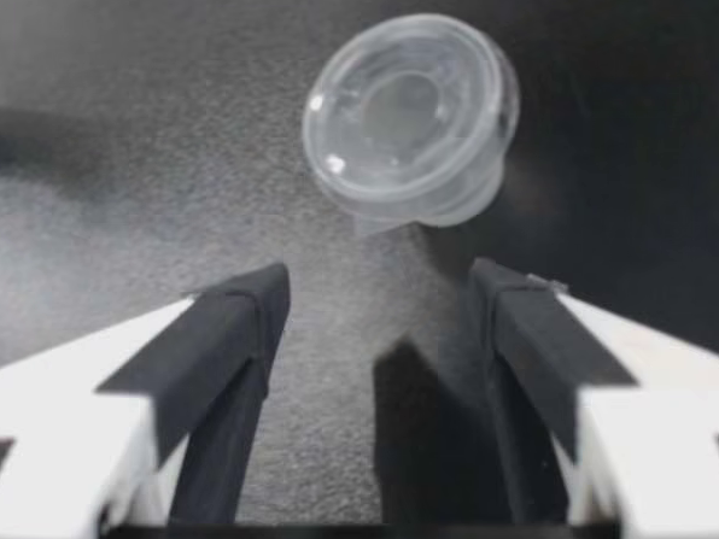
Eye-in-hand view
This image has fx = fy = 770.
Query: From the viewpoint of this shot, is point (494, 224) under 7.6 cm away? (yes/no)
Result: No
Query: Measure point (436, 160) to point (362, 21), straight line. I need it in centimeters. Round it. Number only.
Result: 8
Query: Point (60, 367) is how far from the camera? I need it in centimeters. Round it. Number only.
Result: 8
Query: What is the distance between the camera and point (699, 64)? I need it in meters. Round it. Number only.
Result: 0.16
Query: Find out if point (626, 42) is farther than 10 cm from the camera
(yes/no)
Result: Yes
